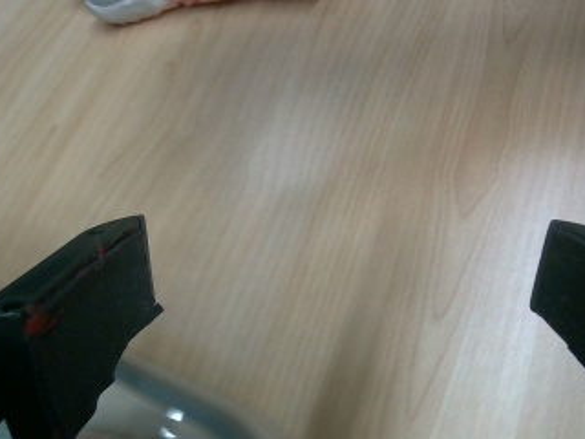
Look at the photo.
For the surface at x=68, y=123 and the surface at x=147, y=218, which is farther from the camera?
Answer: The surface at x=68, y=123.
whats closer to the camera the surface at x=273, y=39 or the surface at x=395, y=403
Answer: The surface at x=395, y=403.
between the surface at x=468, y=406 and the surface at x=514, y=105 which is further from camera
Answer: The surface at x=514, y=105.
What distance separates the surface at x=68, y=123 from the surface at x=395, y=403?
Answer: 282 mm.
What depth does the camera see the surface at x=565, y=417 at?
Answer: 175 mm.
